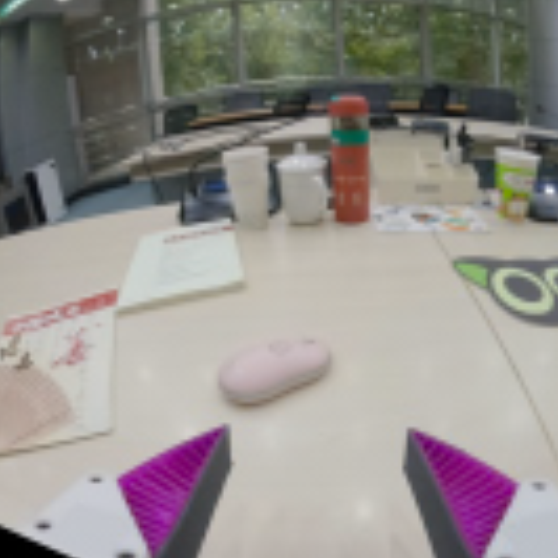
<question>Looking at this photo, is pixel (x=132, y=341) or pixel (x=174, y=102) farther from where the picture was taken?</question>
<answer>pixel (x=174, y=102)</answer>
<question>What's the depth of pixel (x=555, y=459) in this frame?</question>
<answer>19.8 centimetres</answer>
<question>how much behind pixel (x=488, y=262) is pixel (x=94, y=73)</question>
<answer>384.0 centimetres</answer>
<question>If I'm looking through this camera, how far away is pixel (x=346, y=329)?</question>
<answer>38.5 centimetres</answer>
<question>I'd like the distance from the camera to pixel (x=111, y=316).</question>
<answer>45.5 centimetres</answer>
